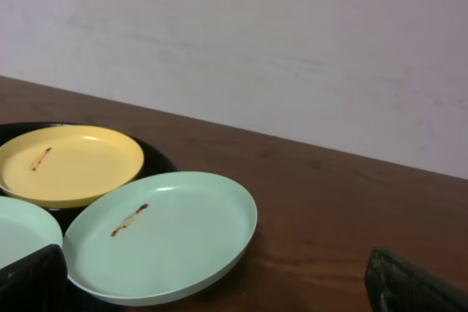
How far to the side of the end effector does the yellow plate at 61,164 lie in m? Number only. Positive means right.
-0.204
Robot self-check: advance 0.2 metres in gripper direction; still short of the yellow plate at 61,164?
yes
